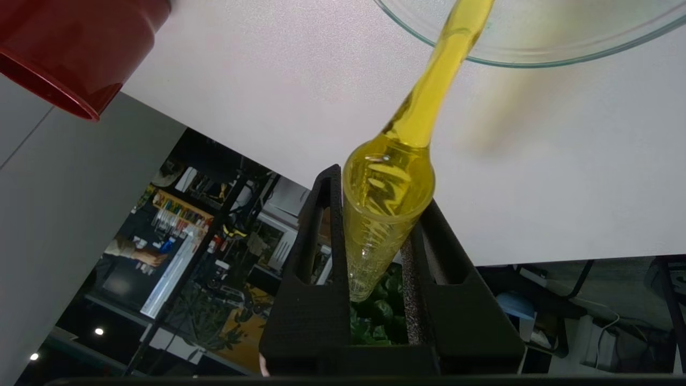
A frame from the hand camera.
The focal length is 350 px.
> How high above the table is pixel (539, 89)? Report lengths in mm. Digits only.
0
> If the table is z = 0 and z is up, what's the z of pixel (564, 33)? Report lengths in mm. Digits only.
33
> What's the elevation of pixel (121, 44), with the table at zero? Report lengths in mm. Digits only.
49
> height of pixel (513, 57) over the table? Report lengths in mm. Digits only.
40
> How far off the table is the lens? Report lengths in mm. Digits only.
126
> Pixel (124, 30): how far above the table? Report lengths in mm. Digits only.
43
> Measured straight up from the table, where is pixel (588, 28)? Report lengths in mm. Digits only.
33
